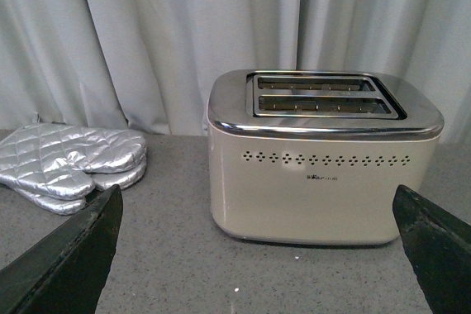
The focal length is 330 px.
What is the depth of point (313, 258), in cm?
39.3
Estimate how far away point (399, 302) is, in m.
0.35
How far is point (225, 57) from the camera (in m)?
0.53
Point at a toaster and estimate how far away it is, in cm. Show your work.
Pixel: (312, 149)
Opposite edges: (209, 155), (430, 159)
Apparent span = sqrt((430 - 209)^2 + (159 - 155)^2) = 221 px
True span: about 22.7 cm
Depth = focal length * true span / apparent span = 330 * 22.7 / 221 = 33.9 cm
